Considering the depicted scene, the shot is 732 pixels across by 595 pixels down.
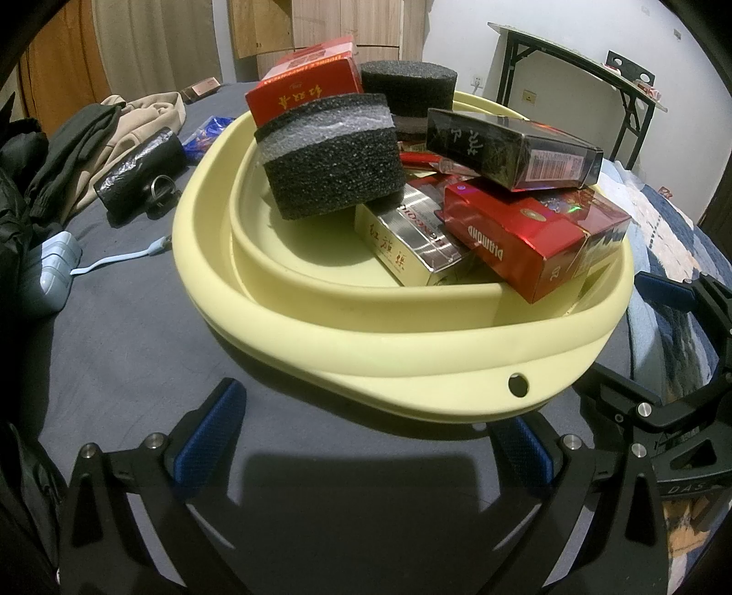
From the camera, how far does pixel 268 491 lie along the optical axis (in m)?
0.087

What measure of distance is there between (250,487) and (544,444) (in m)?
0.107

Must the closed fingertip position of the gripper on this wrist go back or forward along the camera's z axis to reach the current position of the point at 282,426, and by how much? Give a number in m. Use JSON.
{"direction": "back", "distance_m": 0.029}

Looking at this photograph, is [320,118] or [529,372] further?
[320,118]

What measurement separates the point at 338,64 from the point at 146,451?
0.169 meters

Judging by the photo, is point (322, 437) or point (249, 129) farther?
point (249, 129)

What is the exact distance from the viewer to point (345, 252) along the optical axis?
143 mm

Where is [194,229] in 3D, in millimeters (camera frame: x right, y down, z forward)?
(-70, -31, 100)

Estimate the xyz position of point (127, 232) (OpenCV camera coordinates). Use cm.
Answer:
(-17.2, -5.2, 15.0)

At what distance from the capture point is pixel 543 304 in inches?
3.93

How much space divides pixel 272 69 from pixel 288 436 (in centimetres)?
19.6

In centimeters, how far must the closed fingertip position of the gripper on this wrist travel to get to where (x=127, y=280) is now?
15.4

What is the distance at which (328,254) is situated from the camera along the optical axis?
0.468 feet

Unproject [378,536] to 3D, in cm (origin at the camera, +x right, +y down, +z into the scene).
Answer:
(0.6, 8.5, 7.8)

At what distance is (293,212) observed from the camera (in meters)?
0.121

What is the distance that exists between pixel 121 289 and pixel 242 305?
0.119m

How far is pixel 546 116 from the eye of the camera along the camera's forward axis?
1.271 m

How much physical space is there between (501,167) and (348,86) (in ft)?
0.263

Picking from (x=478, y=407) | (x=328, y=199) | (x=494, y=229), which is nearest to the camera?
(x=478, y=407)

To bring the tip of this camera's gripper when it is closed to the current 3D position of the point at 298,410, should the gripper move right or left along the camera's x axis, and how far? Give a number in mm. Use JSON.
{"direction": "left", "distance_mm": 25}

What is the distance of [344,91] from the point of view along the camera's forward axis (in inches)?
4.20

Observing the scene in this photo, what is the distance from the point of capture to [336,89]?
10.6 centimetres

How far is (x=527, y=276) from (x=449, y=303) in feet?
0.095

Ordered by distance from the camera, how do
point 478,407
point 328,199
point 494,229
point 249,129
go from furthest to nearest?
point 249,129 > point 328,199 > point 494,229 > point 478,407

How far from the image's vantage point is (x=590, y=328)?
77mm

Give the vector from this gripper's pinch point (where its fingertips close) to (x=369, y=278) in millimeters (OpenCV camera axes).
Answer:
(4, -47, 4)
